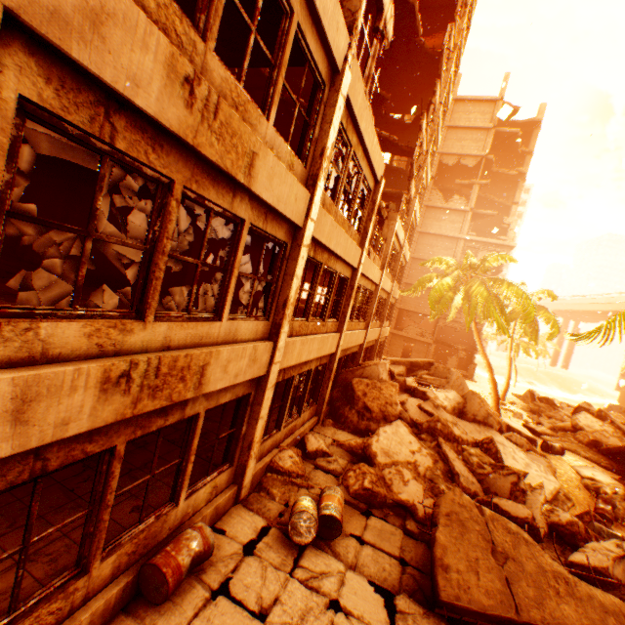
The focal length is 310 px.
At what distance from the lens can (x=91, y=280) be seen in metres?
8.91

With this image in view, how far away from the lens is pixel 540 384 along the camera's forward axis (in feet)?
212

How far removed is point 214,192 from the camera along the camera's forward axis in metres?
3.92

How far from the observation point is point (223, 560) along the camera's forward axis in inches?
200

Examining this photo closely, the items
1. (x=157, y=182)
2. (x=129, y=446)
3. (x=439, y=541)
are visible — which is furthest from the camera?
(x=129, y=446)

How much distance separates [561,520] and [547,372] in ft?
260

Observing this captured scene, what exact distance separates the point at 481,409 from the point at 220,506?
11684 mm

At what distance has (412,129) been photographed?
75.5 ft

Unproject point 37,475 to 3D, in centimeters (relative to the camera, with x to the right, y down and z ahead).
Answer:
(-247, 146, 281)

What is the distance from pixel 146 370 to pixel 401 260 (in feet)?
69.1

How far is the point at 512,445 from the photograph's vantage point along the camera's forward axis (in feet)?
41.4

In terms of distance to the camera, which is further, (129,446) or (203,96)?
(129,446)

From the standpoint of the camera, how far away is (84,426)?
2971 mm

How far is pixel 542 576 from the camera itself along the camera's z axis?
550 centimetres

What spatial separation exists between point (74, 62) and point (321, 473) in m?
8.87

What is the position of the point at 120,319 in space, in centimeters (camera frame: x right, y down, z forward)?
(-198, 8, 322)

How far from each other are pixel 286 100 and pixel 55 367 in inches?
552

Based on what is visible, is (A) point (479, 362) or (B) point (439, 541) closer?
(B) point (439, 541)

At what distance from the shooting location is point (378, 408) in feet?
37.2

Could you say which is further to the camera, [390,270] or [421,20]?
[421,20]

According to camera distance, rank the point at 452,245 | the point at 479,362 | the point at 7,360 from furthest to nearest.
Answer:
1. the point at 479,362
2. the point at 452,245
3. the point at 7,360

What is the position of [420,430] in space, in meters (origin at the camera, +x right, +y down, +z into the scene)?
(3.55, 3.87, 10.28)

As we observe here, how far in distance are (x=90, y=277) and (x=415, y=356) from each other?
112 feet
